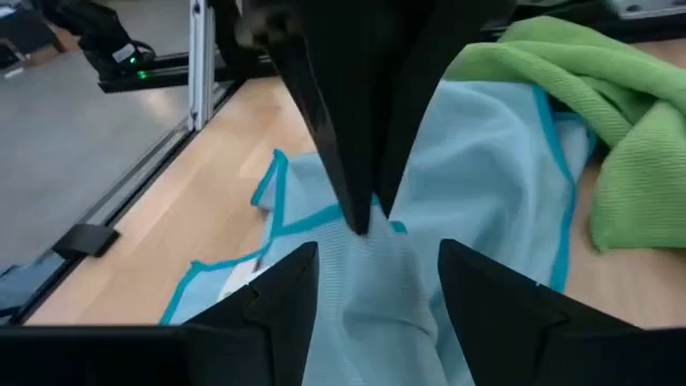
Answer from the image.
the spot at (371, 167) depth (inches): 4
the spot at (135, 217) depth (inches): 12
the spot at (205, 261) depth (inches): 9
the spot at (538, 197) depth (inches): 6
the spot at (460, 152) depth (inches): 7
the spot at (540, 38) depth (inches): 11
